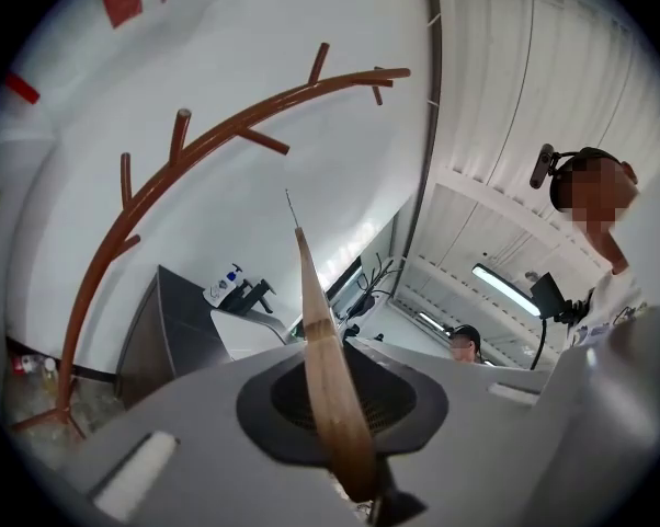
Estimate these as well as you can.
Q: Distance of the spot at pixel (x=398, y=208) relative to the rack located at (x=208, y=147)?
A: 1717 mm
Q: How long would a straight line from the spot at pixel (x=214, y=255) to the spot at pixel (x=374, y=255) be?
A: 2243 mm
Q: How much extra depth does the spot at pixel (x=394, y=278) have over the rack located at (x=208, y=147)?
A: 3881 mm
